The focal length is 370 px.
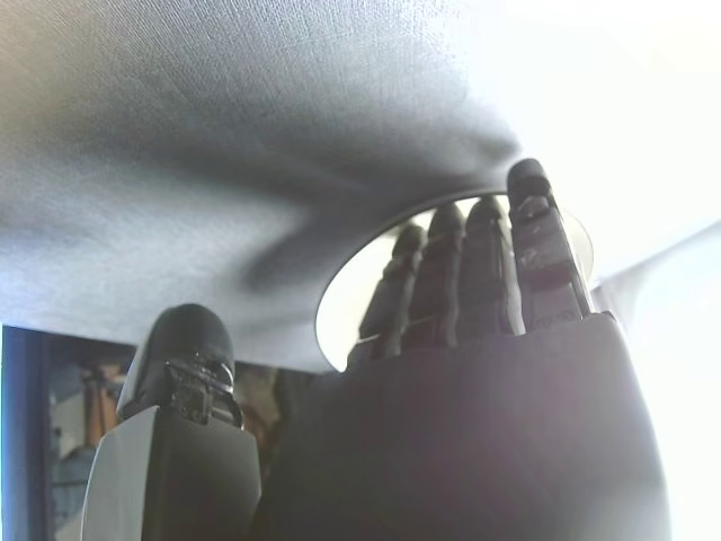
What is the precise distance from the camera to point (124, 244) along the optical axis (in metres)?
0.157

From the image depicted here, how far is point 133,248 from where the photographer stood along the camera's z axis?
0.534ft

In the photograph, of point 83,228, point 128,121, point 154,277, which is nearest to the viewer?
point 128,121

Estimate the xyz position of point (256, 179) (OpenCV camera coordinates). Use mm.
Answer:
(-47, -39, 135)

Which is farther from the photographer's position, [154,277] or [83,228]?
[154,277]

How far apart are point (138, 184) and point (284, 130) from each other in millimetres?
54

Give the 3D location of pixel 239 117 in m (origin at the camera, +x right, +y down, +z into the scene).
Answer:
(-0.042, -0.049, 0.107)

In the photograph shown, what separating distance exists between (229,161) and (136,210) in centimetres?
4.5

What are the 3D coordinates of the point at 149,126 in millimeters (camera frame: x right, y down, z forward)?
(-66, -45, 103)

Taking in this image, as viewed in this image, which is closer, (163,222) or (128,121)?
(128,121)

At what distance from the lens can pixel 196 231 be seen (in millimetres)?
160

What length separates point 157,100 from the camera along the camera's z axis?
3.77 inches

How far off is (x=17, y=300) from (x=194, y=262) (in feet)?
0.300

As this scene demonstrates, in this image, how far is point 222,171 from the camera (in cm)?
12.7

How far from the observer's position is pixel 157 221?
146mm

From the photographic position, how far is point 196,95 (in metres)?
0.097

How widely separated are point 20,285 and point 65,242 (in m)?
0.052

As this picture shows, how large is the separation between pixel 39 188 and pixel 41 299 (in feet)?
0.352

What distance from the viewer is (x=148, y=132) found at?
0.343ft

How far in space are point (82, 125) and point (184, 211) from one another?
0.048m

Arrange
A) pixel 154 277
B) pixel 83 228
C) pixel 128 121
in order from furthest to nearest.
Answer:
pixel 154 277 > pixel 83 228 > pixel 128 121

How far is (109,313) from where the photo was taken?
230 mm
